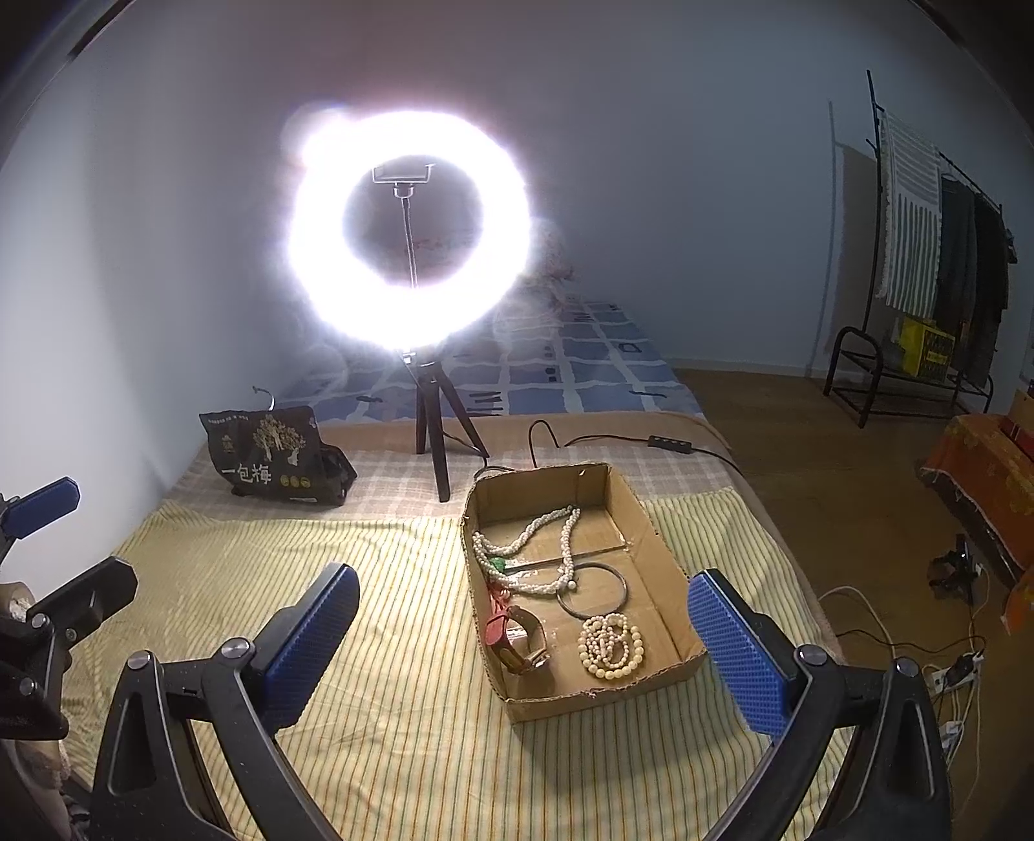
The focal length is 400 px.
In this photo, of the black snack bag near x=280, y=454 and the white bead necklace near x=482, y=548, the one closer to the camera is the white bead necklace.
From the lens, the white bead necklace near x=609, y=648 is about 30 cm away.
